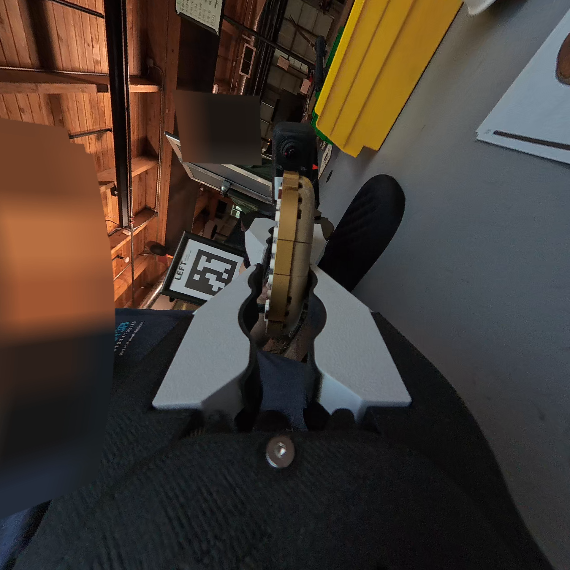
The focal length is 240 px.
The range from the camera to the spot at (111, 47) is 276.3 centimetres.
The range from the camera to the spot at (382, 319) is 9.1 centimetres.
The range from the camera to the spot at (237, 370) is 7.2 centimetres.
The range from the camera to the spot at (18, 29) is 218.1 centimetres.
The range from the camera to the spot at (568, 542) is 7.8 centimetres.
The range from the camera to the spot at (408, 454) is 5.0 centimetres.
